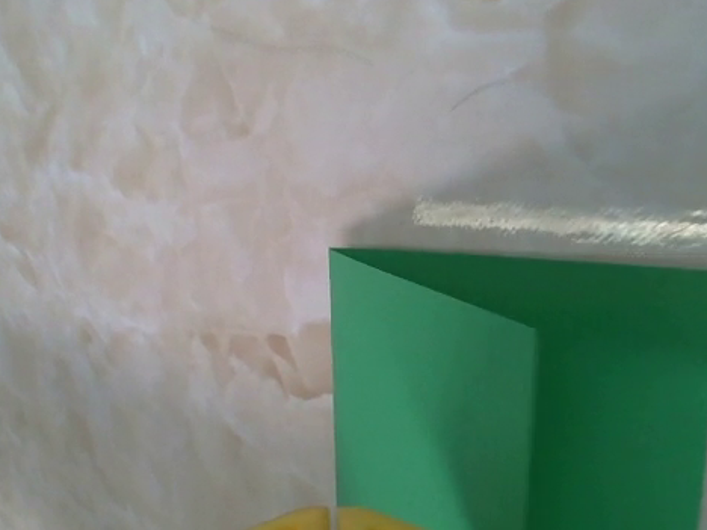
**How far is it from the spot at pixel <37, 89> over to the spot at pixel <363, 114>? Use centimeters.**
Around 18.9 cm.

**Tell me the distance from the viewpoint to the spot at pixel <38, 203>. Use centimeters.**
Around 28.5 cm.

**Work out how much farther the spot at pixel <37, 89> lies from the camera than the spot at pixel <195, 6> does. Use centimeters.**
Around 7.5 cm.

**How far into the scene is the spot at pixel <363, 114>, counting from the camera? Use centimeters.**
Around 16.0 cm.

